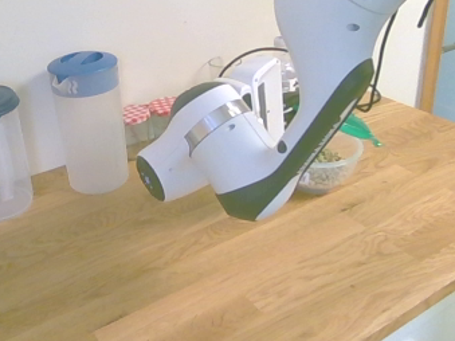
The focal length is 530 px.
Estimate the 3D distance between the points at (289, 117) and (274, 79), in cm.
9.0
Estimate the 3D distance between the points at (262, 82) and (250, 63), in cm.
3.3
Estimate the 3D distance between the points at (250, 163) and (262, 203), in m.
0.047
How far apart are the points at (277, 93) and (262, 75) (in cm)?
5.1
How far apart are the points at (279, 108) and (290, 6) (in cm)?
35.7
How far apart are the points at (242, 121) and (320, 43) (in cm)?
17.0
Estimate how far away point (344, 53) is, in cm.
49.0
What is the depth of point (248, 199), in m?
0.607
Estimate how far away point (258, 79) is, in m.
0.766
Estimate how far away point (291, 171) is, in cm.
57.8
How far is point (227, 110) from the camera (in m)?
0.635
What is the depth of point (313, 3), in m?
0.473
